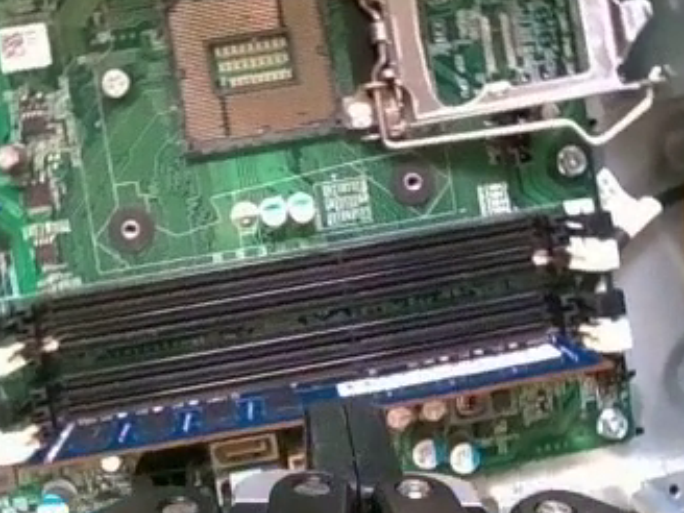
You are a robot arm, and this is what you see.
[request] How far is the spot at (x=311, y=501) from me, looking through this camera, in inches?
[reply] Estimated at 4.4 inches.
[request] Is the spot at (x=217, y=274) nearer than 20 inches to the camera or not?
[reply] Yes
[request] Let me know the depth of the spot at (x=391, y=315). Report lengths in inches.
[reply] Roughly 8.6 inches.
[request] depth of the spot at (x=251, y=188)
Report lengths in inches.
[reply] Looks like 8.5 inches.
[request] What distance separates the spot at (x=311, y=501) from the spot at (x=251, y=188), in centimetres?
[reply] The distance is about 11.6 centimetres.
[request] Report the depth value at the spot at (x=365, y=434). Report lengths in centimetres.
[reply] Maybe 14.9 centimetres.
